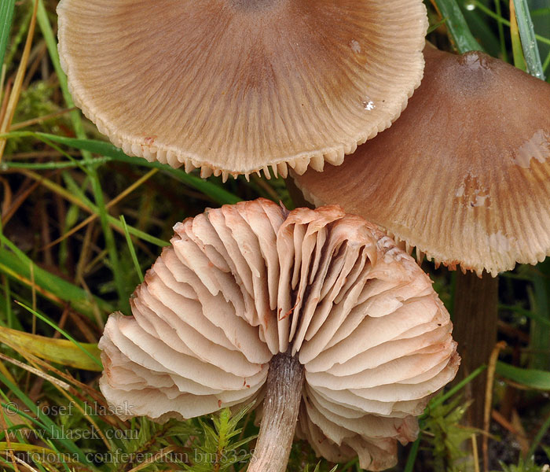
In the depth comparison of the grass blade at 64,334 and the dry grass blade at 107,207, the closer one is the grass blade.
The camera sees the surface at 269,125 at a depth of 9 centimetres.
The mushroom stem at 474,333 is at a depth of 11 centimetres.
